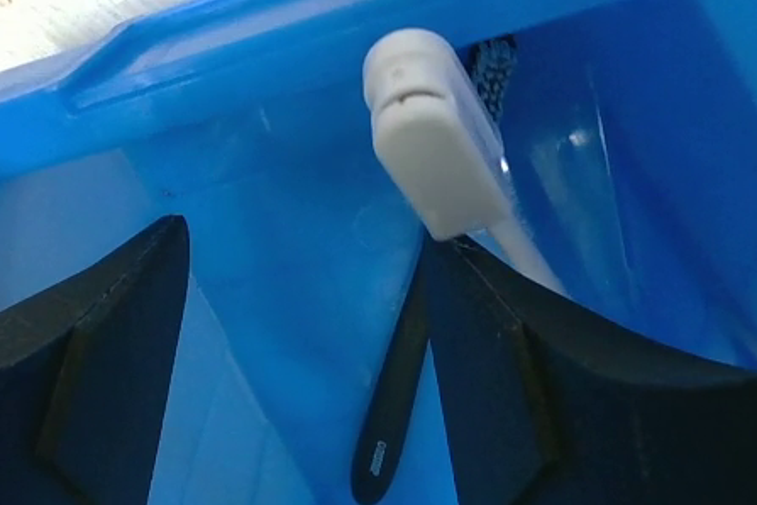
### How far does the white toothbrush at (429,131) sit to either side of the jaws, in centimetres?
right: 1.9 centimetres

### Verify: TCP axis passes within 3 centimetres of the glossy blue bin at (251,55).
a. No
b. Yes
a.

